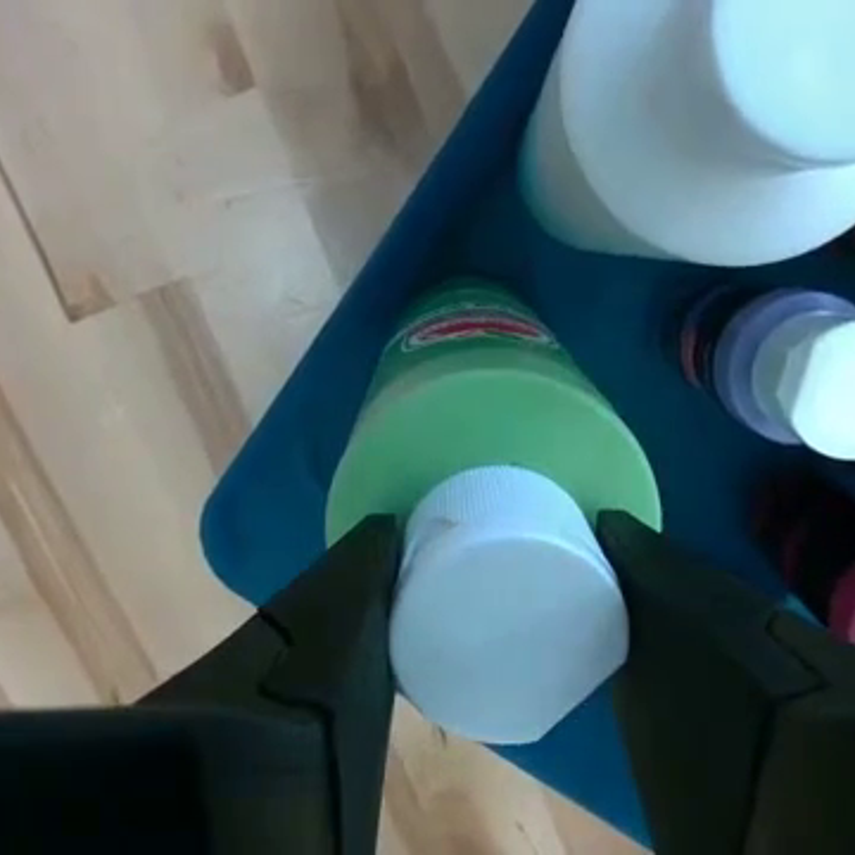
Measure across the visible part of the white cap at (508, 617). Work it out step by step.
Actual size ≈ 3.4 cm
Edges: (508, 469), (508, 742)
Size in pixels = 742 − 469 = 273 px
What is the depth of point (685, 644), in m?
0.077
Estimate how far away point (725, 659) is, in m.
0.069
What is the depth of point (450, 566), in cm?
8.6
